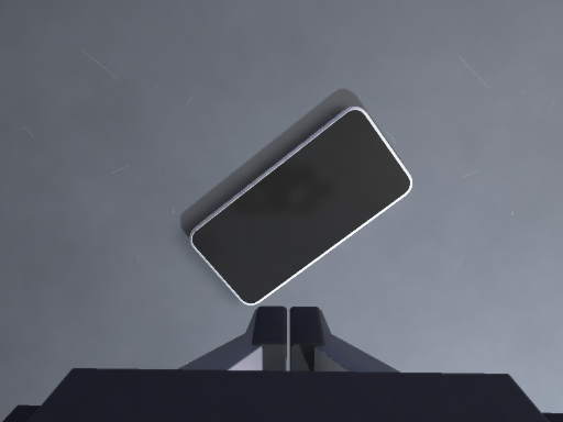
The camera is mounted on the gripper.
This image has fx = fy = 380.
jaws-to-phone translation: right by 9mm, up by 17mm and forward by 113mm
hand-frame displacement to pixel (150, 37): left by 85mm, up by 120mm and forward by 120mm
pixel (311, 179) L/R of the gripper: right
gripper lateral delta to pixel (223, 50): left by 40mm
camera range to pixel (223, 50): 230mm
